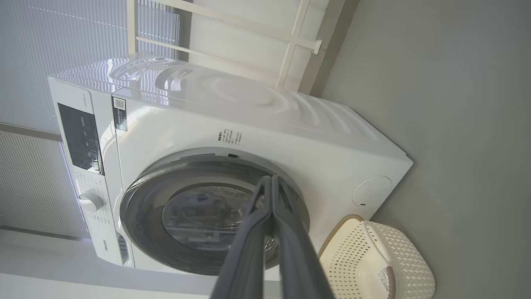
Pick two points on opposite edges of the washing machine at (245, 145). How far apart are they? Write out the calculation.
Real size ≈ 75.5 cm
Opposite edges: (75, 188), (361, 117)
Apparent size = √((361 - 75)² + (188 - 117)²) = 295 px
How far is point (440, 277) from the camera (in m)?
0.38
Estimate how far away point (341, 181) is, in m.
0.48
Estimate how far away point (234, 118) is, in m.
0.38
